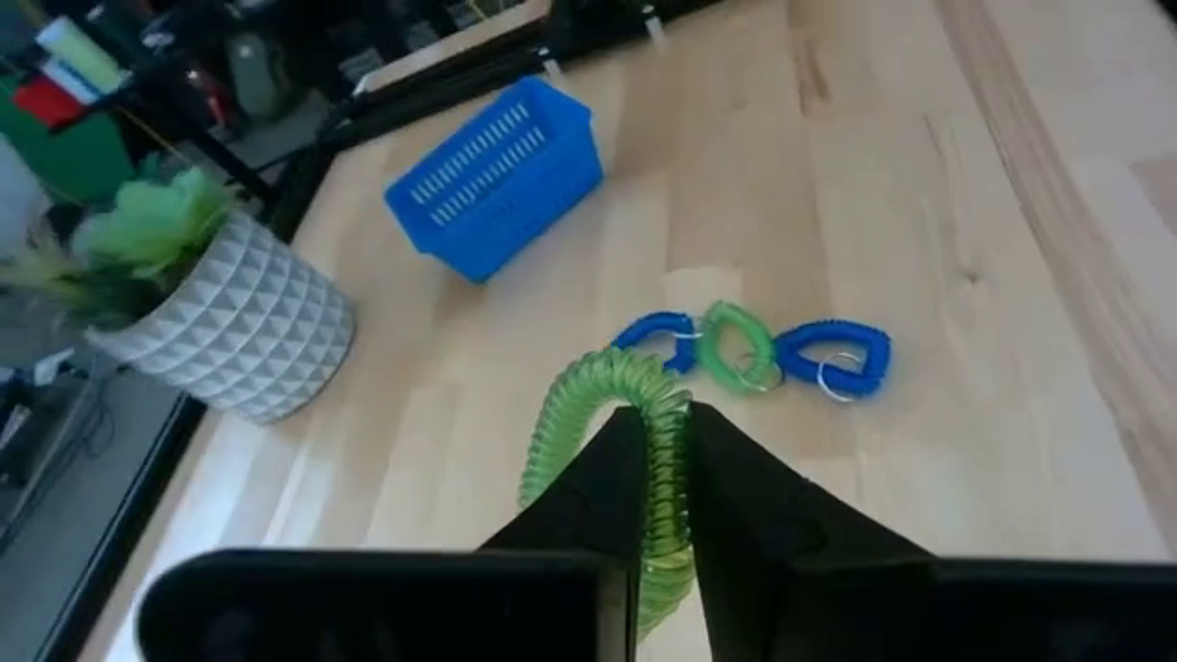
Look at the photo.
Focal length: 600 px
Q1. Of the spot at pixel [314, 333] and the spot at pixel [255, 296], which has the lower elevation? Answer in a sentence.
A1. It's the spot at pixel [314, 333].

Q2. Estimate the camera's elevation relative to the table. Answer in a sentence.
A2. The camera is at 27.2 cm.

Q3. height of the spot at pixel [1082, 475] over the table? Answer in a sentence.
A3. It's 0.0 cm up.

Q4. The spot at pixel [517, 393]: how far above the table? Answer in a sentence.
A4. Its height is 0.0 cm.

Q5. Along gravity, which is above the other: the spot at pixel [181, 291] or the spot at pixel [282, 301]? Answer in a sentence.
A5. The spot at pixel [181, 291] is higher.

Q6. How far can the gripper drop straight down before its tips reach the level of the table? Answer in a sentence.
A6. I'd estimate 17.8 cm.

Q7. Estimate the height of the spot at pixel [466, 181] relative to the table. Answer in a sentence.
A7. Its height is 2.5 cm.

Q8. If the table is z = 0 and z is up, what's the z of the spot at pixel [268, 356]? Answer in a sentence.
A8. Its height is 5.1 cm.

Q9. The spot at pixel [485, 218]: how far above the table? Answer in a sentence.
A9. It's 4.5 cm up.

